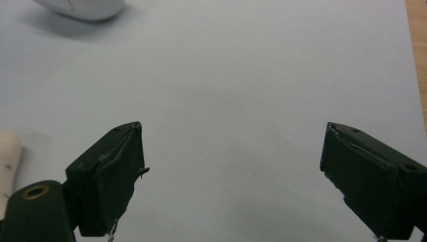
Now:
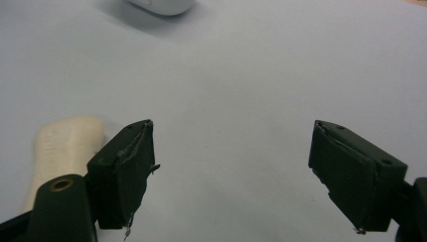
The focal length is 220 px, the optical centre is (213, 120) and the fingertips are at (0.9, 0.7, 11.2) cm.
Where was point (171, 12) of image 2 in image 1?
[100, 16]
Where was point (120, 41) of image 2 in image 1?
[45, 51]
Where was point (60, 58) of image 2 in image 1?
out of view
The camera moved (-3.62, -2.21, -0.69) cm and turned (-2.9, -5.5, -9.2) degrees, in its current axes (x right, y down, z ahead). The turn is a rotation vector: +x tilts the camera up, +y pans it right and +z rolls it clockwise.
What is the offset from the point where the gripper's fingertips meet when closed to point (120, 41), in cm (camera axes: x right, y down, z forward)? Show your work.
Match in image 1: (45, 51)
Lens distortion: small
Without the rotation = (45, 51) rotated by (2.9, 5.5, 9.2) degrees = (86, 20)
Disparity in x = 86 - 120 = -34 px
Pixels from centre = 86 - 213 = -127 px
Depth = (focal length * move right - pixels from centre * move ahead) / disparity = (220 * (-3.62) - (-127) * (-0.69)) / (-34) = (-796.4 - 87.63) / (-34) = -884.03 / (-34) = 26.0 cm
Right of the camera = (x - centre x) * depth / focal length = (120 - 213) * 26.0 / 220 = -11.0 cm
Down from the camera = (y - centre y) * depth / focal length = (41 - 120) * 26.0 / 220 = -9.3 cm
From the fingertips = (right, down, depth) - fingertips = (-11.0, -9.3, 26.0) - (0.9, 0.7, 11.2) = (-11.9, -10.0, 14.8) cm
Between the fingers? no
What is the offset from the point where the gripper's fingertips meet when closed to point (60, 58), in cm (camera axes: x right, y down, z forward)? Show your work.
Match in image 1: out of view, so can't triangulate
Estimated depth ≈ 24.4 cm
Right of the camera = (x - centre x) * depth / focal length = (60 - 213) * 24.4 / 220 = -17.0 cm
Down from the camera = (y - centre y) * depth / focal length = (58 - 120) * 24.4 / 220 = -6.9 cm
From the fingertips = (right, down, depth) - fingertips = (-17.0, -6.9, 24.4) - (0.9, 0.7, 11.2) = (-17.9, -7.6, 13.2) cm
Between the fingers? no
